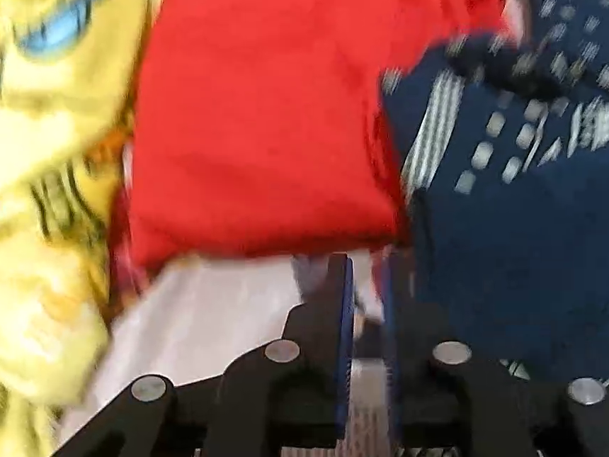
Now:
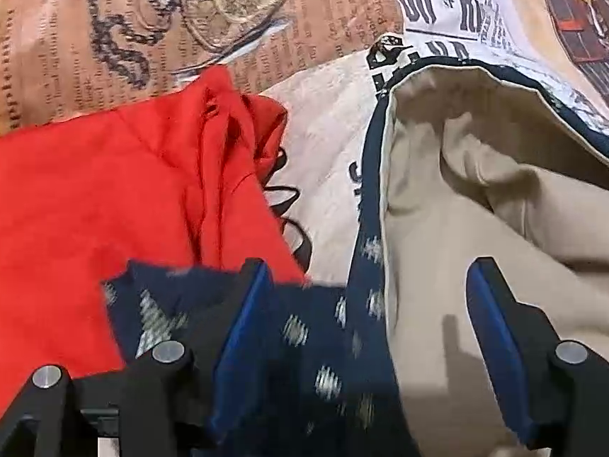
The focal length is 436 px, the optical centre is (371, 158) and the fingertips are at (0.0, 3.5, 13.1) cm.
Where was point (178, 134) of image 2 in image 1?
out of view
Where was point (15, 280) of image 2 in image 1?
[208, 76]
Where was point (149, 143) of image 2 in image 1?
out of view
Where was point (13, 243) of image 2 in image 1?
[213, 41]
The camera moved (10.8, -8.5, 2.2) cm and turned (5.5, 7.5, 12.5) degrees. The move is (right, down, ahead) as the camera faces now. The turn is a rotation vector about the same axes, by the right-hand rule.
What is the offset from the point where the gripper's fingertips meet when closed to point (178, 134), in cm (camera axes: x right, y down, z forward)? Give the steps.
Same point in image 1: out of view, so can't triangulate
Depth ≈ 29.8 cm
Right of the camera ≈ -14.2 cm
Down from the camera ≈ -1.8 cm
Offset = (right, down, depth) - fingertips = (-14.2, -1.8, 29.8) - (0.0, 3.5, 13.1) = (-14.2, -5.3, 16.7) cm
Would the fingertips close on that exact spot? no
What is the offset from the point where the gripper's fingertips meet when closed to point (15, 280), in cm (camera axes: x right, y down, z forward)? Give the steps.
Same point in image 1: (208, 76)
Lens distortion: too large to triangulate
Depth ≈ 20.7 cm
Right of the camera ≈ -23.5 cm
Down from the camera ≈ 8.1 cm
Offset = (right, down, depth) - fingertips = (-23.5, 8.1, 20.7) - (0.0, 3.5, 13.1) = (-23.5, 4.6, 7.6) cm
Would the fingertips close on that exact spot? no
